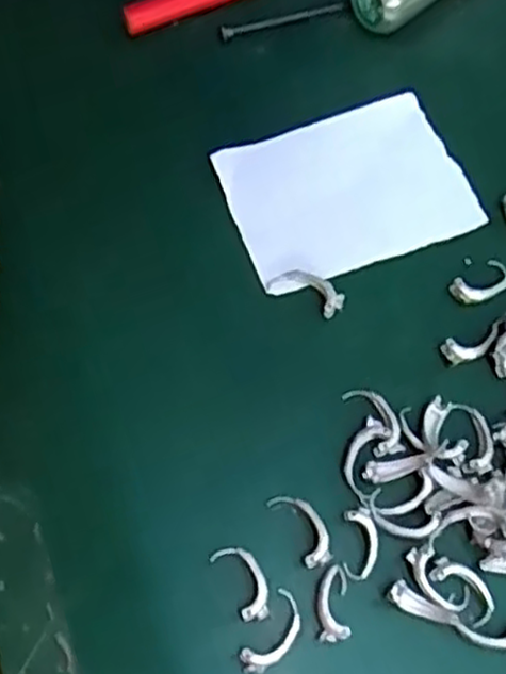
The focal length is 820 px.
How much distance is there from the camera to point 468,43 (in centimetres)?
29.7

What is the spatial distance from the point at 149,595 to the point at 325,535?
5.2cm

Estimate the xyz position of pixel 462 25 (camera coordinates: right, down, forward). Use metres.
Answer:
(0.075, -0.111, 0.300)

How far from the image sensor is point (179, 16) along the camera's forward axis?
0.960 feet

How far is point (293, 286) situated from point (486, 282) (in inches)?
2.39

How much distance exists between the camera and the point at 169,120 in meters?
0.276

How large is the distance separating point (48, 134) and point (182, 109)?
0.149ft

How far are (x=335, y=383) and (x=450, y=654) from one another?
8.3 cm

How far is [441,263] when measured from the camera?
10.39 inches

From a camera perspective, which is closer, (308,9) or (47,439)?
(47,439)

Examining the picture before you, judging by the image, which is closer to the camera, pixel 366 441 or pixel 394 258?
pixel 366 441

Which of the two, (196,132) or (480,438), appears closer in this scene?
(480,438)

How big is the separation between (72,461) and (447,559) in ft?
0.365

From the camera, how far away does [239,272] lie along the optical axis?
0.260 metres

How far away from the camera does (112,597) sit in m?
0.222

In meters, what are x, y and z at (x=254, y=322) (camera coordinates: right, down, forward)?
(0.000, -0.004, 0.254)

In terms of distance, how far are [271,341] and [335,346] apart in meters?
0.020

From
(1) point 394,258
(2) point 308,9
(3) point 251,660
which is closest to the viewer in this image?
(3) point 251,660

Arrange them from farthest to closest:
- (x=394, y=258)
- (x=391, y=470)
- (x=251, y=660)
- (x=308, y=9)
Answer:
(x=308, y=9), (x=394, y=258), (x=391, y=470), (x=251, y=660)

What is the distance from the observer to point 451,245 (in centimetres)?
26.6

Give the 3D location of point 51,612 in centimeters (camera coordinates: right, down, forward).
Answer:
(-5.6, 7.6, 22.0)

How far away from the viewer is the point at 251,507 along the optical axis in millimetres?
231

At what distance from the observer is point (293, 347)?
0.820ft
